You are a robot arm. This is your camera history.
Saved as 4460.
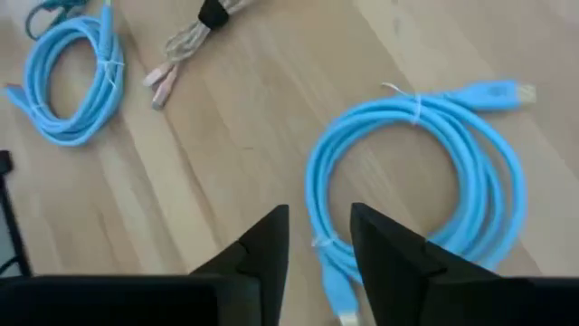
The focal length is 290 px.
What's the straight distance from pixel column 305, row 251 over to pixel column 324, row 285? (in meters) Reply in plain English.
Roughly 0.029 meters in a straight line.
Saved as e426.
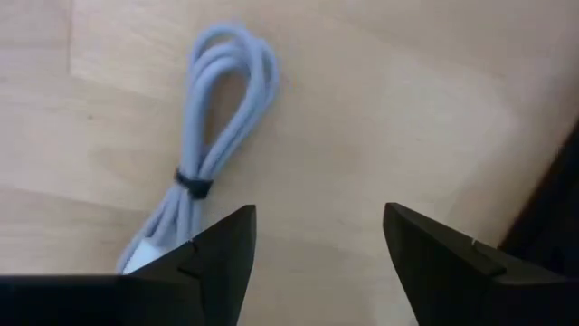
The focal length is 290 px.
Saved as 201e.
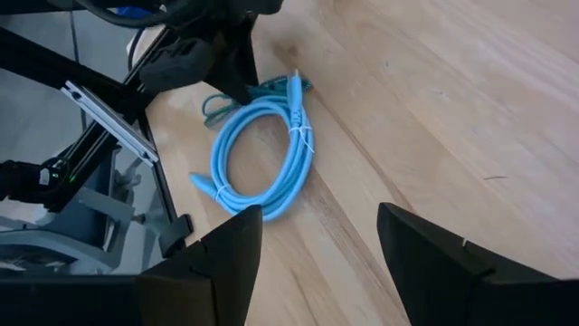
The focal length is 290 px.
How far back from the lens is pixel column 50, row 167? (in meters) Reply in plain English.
0.518 meters from the camera.
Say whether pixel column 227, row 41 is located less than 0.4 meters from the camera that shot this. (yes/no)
Yes.
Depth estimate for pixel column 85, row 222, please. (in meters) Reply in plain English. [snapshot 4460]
It's roughly 0.300 meters from the lens.
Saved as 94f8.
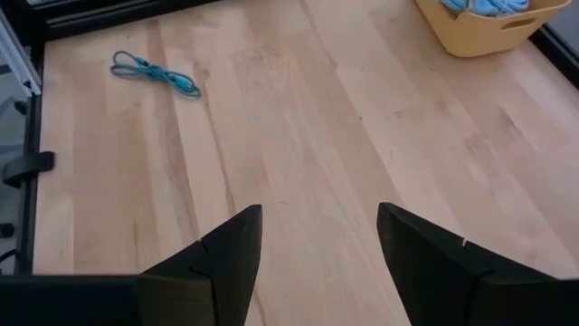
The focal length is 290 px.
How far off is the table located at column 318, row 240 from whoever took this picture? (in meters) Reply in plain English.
About 0.327 meters.
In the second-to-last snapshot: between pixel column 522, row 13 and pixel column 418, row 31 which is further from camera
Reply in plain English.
Pixel column 418, row 31 is the more distant one.
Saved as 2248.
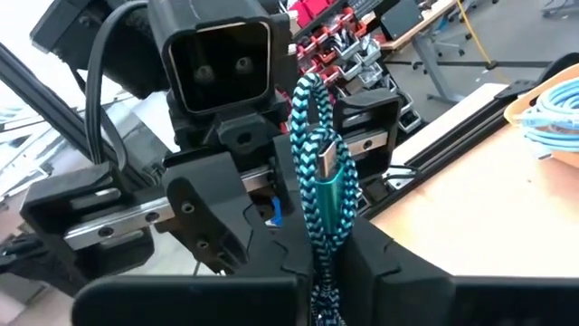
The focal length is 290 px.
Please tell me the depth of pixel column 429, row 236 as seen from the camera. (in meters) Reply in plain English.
It's roughly 0.489 meters from the lens.
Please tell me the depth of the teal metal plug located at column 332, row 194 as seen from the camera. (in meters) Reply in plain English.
It's 0.077 meters away.
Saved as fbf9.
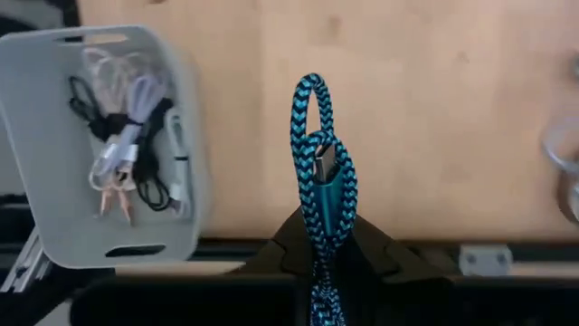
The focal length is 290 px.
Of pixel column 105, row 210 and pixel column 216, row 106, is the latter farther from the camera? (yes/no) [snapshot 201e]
No.
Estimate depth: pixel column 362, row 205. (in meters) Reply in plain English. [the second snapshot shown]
I'd estimate 0.139 meters.
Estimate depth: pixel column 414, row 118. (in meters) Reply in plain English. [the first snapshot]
0.200 meters.
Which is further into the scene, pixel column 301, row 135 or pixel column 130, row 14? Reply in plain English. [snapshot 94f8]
Pixel column 130, row 14 is the more distant one.
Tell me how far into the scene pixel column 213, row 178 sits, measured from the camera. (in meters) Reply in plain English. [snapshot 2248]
It's 0.126 meters away.
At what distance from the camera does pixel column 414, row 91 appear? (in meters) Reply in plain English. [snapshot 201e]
0.245 meters from the camera.
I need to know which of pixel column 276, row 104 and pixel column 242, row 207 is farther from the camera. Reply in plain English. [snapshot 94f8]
Pixel column 276, row 104 is farther.
